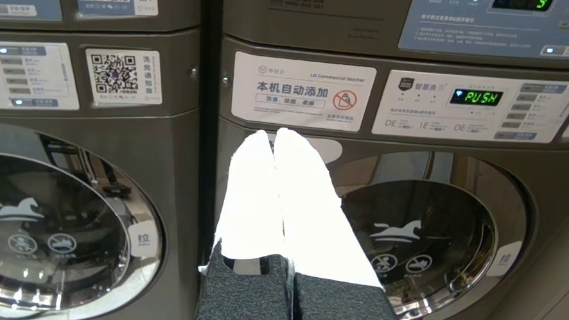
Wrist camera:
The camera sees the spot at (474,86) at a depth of 60 cm.
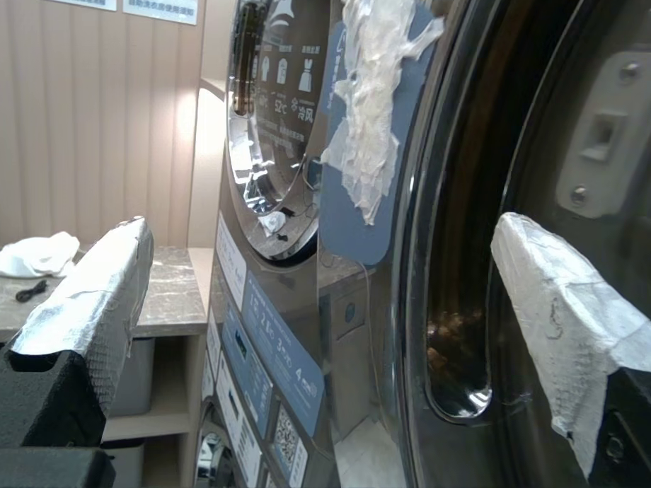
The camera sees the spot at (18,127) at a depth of 128 cm.
